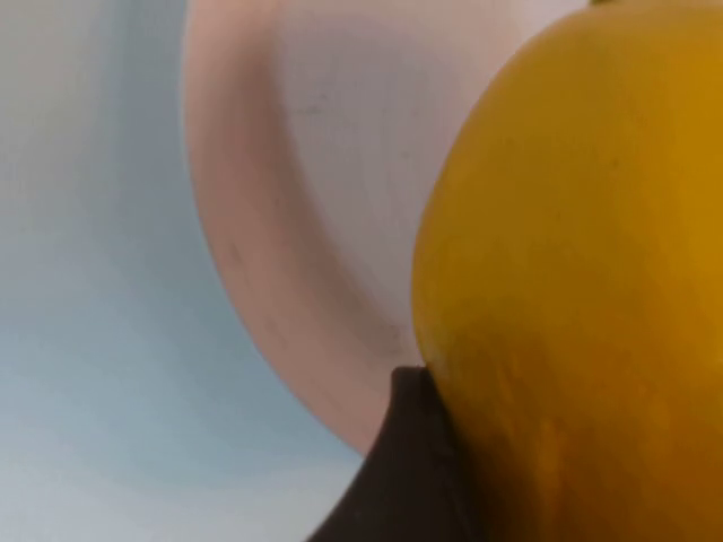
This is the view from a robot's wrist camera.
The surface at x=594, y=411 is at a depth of 0.077 meters.
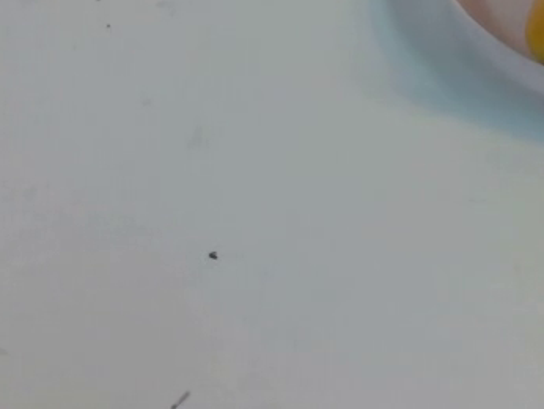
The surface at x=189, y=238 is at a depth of 0.299 meters.
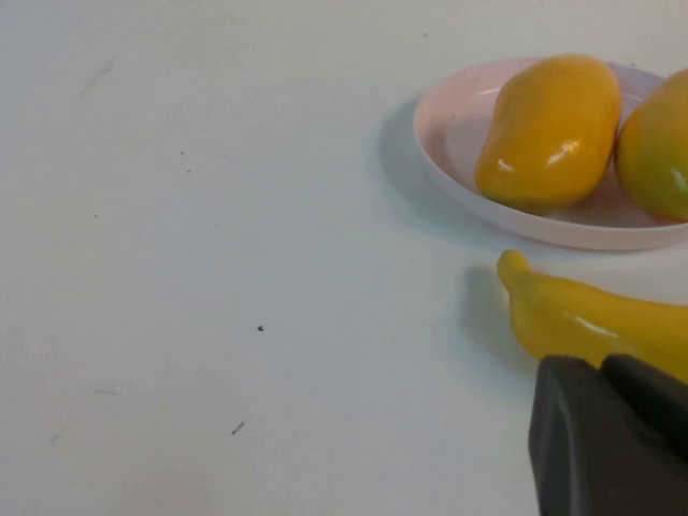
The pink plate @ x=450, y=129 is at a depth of 0.400 meters.
